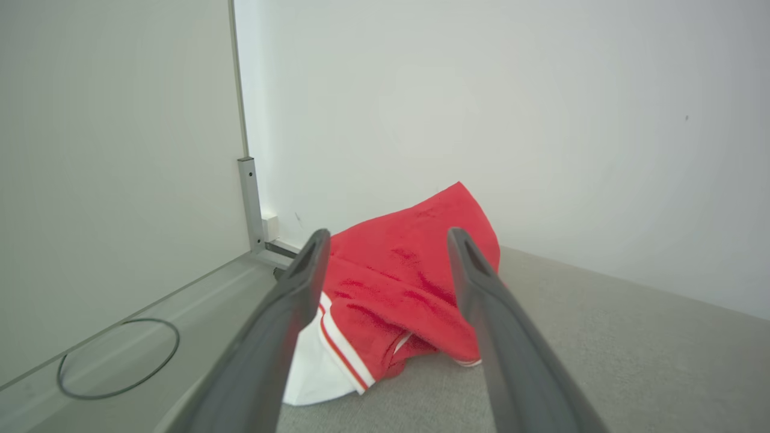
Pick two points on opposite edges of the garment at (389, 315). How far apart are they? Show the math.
Actual size ≈ 15.3 cm
Edge pixels: (366, 221), (403, 369)
Size in pixels = √((403 − 366)² + (369 − 221)²) = 153 px
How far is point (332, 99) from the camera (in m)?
0.790
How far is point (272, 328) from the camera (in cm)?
7.1
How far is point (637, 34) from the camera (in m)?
0.463
